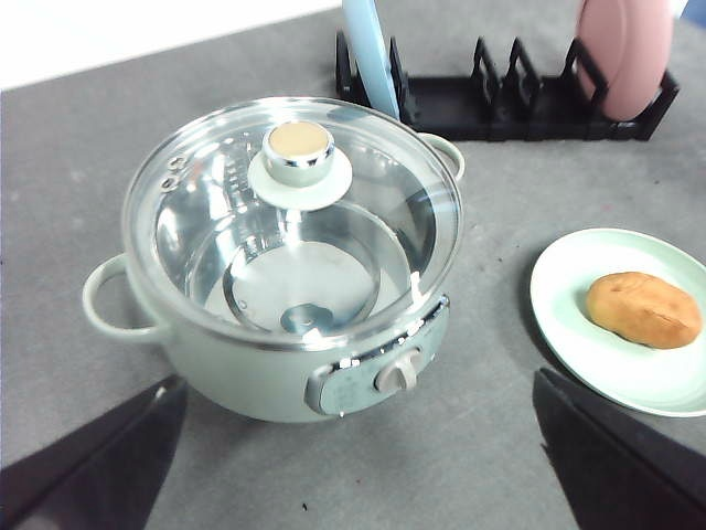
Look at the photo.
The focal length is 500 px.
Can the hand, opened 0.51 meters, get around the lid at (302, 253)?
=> yes
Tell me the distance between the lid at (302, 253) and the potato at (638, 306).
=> around 0.304 meters
